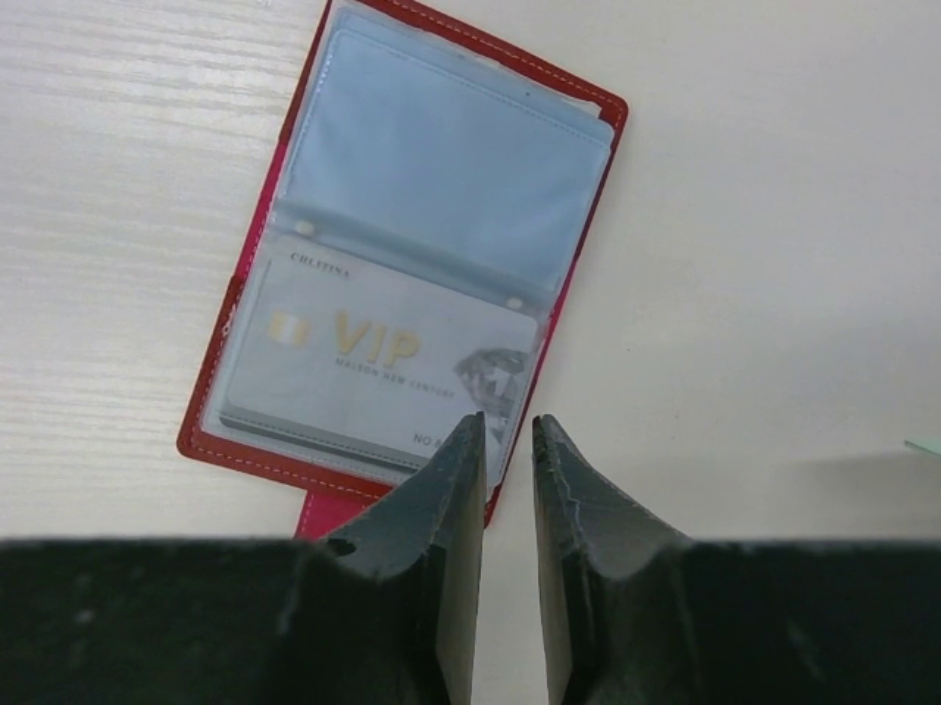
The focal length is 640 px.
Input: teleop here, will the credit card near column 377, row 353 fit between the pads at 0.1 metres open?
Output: yep
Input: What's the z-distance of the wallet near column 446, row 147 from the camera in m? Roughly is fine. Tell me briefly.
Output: 0.20 metres or so.
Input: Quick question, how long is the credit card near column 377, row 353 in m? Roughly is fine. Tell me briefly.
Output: Roughly 0.09 metres at its longest.
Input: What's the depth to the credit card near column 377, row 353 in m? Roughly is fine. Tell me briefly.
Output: Maybe 0.20 metres.
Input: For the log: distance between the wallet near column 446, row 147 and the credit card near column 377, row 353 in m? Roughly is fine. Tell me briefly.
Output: My estimate is 0.07 metres.
